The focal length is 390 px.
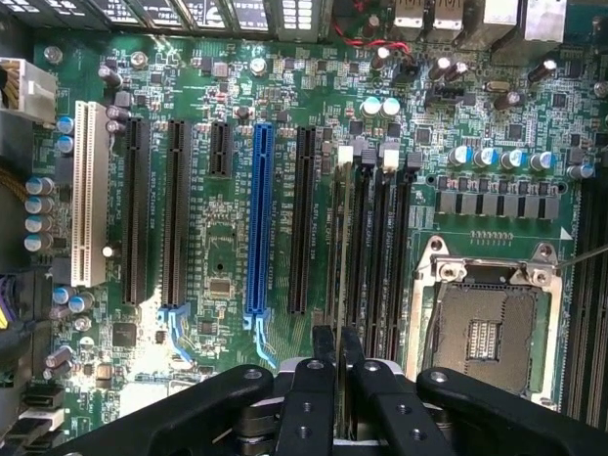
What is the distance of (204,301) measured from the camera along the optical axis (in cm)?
19.1

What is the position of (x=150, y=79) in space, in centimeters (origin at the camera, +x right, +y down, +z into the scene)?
(-7.4, -7.1, 18.5)

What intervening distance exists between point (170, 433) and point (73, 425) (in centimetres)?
15.5

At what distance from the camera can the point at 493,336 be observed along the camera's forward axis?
0.193 metres

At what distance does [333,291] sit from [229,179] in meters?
0.075

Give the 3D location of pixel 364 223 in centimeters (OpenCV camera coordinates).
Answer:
(2.9, -0.2, 18.6)

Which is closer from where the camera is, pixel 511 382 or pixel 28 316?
pixel 28 316

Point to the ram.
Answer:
[340,247]

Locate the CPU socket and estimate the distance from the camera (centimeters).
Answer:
[484,335], 19.3 centimeters

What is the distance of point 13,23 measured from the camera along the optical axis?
175 mm

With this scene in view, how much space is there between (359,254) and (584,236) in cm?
11.2

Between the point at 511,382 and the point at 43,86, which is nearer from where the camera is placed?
the point at 43,86

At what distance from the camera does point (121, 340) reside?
0.624 feet

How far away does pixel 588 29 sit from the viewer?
0.184 m

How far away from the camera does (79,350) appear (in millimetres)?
191

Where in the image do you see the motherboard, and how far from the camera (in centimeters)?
[220,256], 19.0 centimeters

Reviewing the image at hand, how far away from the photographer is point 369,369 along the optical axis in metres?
0.112

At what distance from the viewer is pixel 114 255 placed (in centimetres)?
18.4

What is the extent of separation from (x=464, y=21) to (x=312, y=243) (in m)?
0.123
